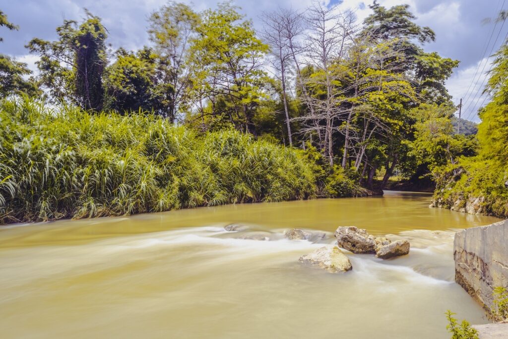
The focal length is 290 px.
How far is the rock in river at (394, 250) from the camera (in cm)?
294.3
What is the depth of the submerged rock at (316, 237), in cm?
394.9
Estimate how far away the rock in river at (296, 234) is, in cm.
405.9
